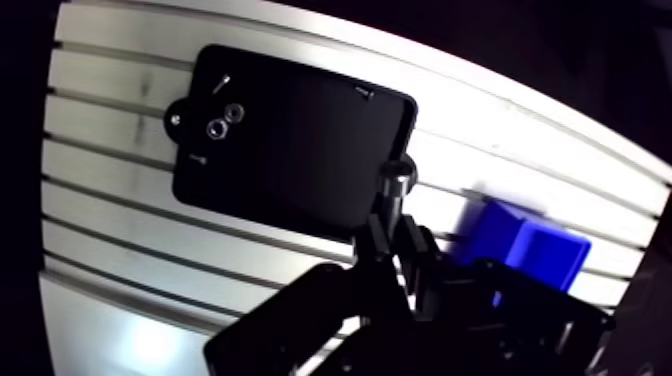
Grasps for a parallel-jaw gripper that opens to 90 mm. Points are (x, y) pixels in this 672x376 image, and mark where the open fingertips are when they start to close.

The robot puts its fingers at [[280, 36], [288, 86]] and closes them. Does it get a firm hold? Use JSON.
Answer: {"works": true}

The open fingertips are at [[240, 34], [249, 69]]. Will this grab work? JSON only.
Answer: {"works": true}

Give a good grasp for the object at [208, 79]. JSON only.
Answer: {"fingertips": [[267, 38], [275, 78]]}

